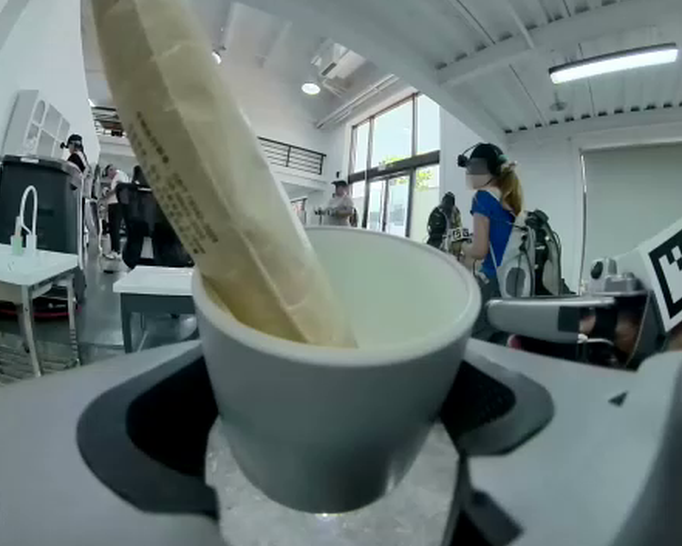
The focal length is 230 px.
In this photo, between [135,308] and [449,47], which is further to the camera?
[449,47]

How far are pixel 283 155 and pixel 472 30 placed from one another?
636.1cm

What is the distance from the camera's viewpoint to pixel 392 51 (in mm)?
1406

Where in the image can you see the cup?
[337, 375]

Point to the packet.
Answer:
[183,126]

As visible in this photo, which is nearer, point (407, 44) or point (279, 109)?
point (407, 44)

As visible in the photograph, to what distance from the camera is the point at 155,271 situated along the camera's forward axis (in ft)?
3.29

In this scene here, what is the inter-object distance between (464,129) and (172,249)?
15.137ft

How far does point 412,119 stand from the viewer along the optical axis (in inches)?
184.34

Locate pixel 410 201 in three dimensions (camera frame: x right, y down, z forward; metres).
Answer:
(1.602, -1.581, 5.031)

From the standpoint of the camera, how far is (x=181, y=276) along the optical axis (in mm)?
1029

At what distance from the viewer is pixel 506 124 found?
257.6 centimetres

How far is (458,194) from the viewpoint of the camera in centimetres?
372.0

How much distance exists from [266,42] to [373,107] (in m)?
3.46

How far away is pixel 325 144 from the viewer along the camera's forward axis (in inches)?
280.40

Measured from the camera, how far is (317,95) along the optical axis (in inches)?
243.03

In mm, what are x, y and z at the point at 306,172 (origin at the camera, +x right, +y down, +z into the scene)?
(-1107, -3260, 7062)

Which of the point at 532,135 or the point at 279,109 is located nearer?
the point at 532,135

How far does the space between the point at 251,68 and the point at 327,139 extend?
3388 millimetres
